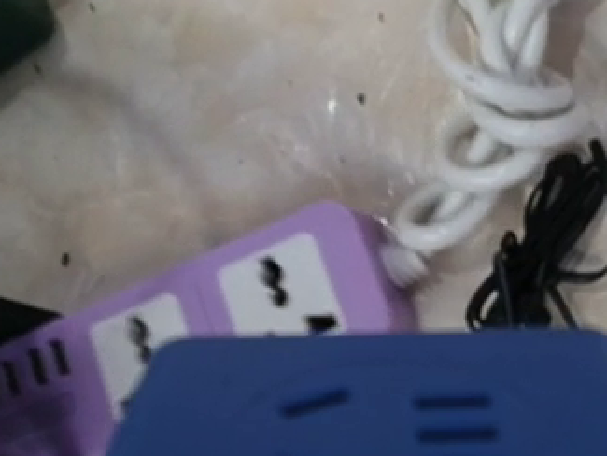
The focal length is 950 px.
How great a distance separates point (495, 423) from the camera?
0.091m

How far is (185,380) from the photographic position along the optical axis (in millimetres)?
104

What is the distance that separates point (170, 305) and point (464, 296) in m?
0.094

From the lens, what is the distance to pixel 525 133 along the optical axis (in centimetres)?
26.5

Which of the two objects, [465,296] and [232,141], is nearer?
[465,296]

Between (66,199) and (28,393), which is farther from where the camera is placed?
(66,199)

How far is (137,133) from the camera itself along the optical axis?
351 millimetres

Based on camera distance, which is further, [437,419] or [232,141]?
[232,141]

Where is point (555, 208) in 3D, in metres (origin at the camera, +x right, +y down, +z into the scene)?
(0.076, -0.006, 0.280)

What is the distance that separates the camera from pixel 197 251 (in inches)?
13.28

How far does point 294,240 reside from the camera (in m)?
0.293

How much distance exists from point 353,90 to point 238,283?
0.079 m

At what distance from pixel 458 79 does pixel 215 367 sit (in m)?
0.191

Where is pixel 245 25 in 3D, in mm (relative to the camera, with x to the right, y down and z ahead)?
(-21, -73, 342)

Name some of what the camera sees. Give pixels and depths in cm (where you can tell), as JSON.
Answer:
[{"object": "knotted white cable", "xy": [507, 17]}, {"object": "purple strip", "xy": [213, 307], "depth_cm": 30.0}]

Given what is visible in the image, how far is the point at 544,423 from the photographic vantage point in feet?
0.300

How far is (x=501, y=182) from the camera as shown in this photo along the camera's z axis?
274 mm
